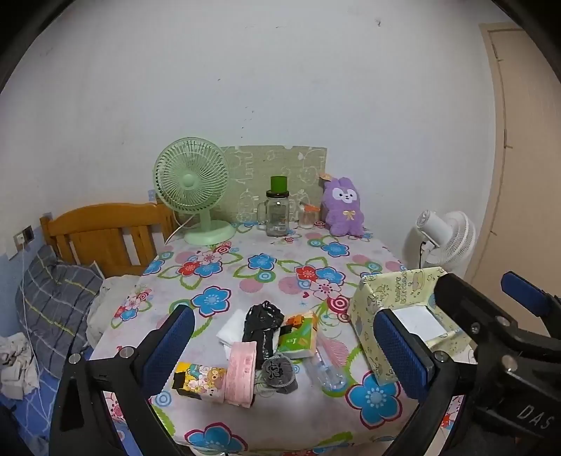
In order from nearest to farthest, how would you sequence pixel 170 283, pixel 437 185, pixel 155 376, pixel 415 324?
pixel 155 376 → pixel 415 324 → pixel 170 283 → pixel 437 185

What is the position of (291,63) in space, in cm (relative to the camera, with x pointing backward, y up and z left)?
(-55.8, 63.9, -2.9)

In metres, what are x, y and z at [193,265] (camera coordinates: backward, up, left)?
(-0.537, -0.052, 0.237)

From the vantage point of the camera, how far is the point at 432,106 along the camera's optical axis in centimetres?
63.5

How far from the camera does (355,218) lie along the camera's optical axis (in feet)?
2.27

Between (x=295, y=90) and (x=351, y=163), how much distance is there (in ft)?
1.12

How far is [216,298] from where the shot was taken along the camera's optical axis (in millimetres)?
423

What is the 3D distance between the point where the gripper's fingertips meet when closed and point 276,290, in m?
0.33

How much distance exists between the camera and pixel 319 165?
29.35 inches

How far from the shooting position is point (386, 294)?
34.8cm

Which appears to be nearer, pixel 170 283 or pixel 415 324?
pixel 415 324

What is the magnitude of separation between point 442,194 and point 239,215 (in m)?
0.96

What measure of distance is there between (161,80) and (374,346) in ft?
3.21

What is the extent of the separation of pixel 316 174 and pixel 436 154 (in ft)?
1.95

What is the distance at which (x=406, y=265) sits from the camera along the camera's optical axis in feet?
3.24

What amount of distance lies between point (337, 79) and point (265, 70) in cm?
25.7

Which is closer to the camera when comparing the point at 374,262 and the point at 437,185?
the point at 374,262

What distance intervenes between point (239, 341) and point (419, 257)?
1.04 m

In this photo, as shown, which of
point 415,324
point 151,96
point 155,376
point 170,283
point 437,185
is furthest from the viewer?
point 437,185

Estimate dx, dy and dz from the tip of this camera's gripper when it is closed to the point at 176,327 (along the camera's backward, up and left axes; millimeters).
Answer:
(44, -4, 50)

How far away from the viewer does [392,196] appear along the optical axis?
2.683 feet

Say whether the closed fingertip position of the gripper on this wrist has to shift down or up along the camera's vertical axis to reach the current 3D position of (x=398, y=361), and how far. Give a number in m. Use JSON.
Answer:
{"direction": "down", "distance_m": 0.017}

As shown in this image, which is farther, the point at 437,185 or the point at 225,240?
the point at 437,185

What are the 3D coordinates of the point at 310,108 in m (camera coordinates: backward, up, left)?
(-0.645, 0.481, -0.096)

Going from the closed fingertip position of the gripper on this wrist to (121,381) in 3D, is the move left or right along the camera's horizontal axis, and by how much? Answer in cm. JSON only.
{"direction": "left", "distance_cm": 5.3}

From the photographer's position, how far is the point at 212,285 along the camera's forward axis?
0.46m

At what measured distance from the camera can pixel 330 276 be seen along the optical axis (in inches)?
19.73
